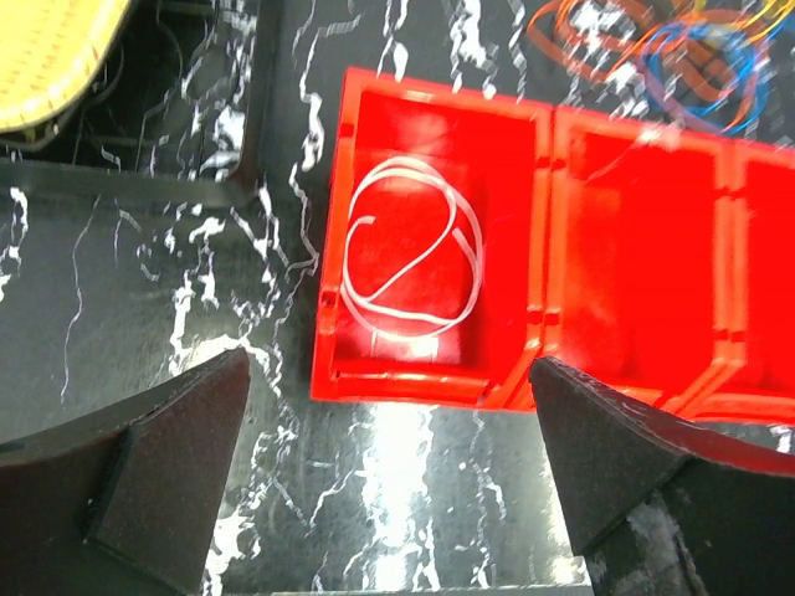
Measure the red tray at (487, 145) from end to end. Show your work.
Actual size ≈ 17.7 cm
Endpoints: (422, 401), (451, 92)
Size in pixels = √((451 − 422)² + (401 − 92)²) = 310 px
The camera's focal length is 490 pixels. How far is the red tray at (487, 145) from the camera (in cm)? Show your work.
Depth = focal length × actual size / size in pixels = 490 × 17.7 / 310 = 28.0 cm
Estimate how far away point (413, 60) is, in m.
0.348
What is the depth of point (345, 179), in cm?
25.0
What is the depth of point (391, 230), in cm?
32.9
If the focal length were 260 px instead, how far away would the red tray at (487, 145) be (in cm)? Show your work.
Depth = focal length × actual size / size in pixels = 260 × 17.7 / 310 = 14.8 cm
